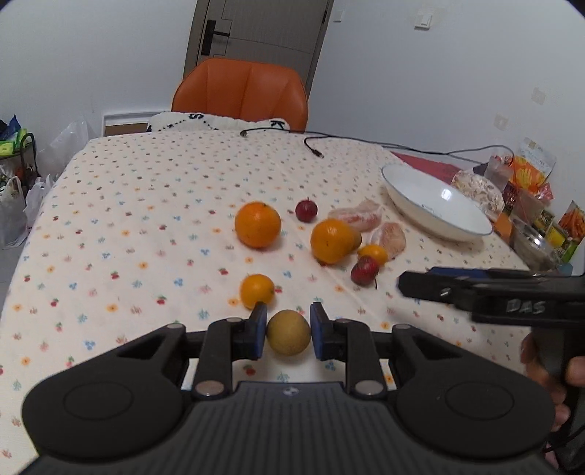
> Tearing strips off a print of this image starting at its bottom, which of the brown round fruit at pixel (287, 330) or the small orange at pixel (259, 223) is torn away first?
A. the brown round fruit B. the small orange
A
> Would the dark red fruit at pixel (305, 210) lead if the dark red fruit at pixel (305, 210) and the brown round fruit at pixel (287, 330) got reeled in toward the camera together?
A. yes B. no
B
